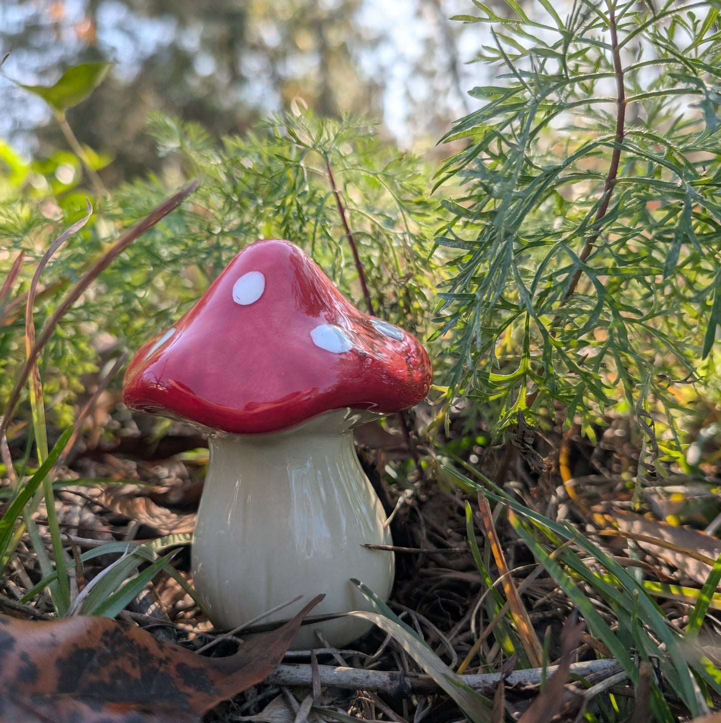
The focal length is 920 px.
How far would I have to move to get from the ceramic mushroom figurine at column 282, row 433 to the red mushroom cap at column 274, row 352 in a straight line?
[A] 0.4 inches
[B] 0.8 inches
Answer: B
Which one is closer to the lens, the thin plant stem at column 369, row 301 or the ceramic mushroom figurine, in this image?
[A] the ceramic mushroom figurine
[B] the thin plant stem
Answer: A
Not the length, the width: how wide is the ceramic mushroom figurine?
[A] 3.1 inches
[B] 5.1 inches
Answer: A
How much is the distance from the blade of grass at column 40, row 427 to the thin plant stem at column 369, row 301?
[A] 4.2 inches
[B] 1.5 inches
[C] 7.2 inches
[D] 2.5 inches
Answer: A
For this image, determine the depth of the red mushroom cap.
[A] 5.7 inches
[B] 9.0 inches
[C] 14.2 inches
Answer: B
